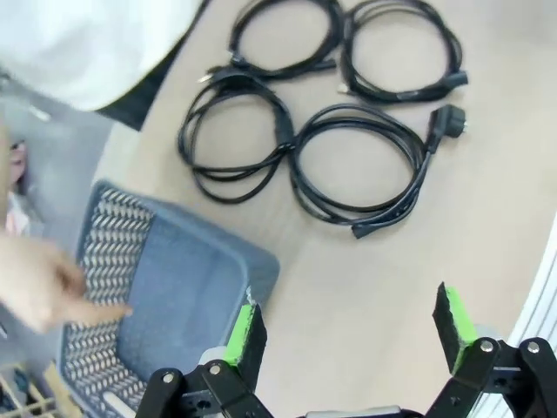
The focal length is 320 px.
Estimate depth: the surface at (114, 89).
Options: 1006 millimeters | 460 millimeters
460 millimeters
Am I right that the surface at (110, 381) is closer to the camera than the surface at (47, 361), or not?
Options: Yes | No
Yes
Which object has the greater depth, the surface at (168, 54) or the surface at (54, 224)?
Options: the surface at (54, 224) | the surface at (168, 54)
the surface at (54, 224)
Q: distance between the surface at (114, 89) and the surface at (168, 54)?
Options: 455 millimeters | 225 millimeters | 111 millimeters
111 millimeters
